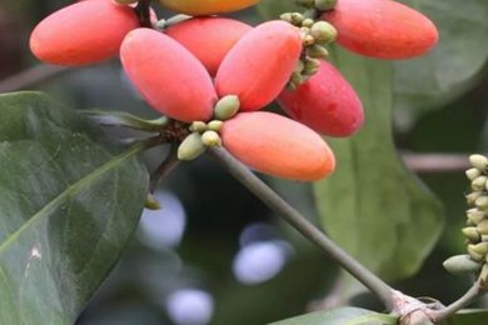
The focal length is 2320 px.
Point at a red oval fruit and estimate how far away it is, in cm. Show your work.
Location: (381, 28)
Endpoints: (324, 14), (437, 41)
Size in the image = √((437 − 324)² + (41 − 14)²) = 116 px
Actual size ≈ 2.5 cm
Distance from the camera = focal length × actual size / size in the image = 2320 × 2.5 / 116 = 50.0 cm
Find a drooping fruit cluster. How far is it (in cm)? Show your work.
Location: (229, 50)
Endpoints: (49, 16), (421, 54)
Size in the image = √((421 − 49)² + (54 − 16)²) = 374 px
Actual size ≈ 7.6 cm
Distance from the camera = focal length × actual size / size in the image = 2320 × 7.6 / 374 = 47.1 cm
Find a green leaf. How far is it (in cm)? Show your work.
Location: (376, 185)
Endpoints: (353, 55), (393, 278)
Size in the image = √((393 − 353)² + (278 − 55)²) = 227 px
Actual size ≈ 5.9 cm
Distance from the camera = focal length × actual size / size in the image = 2320 × 5.9 / 227 = 60.3 cm
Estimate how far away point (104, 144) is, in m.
0.492
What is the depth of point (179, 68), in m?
0.464
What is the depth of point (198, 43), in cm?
47.8
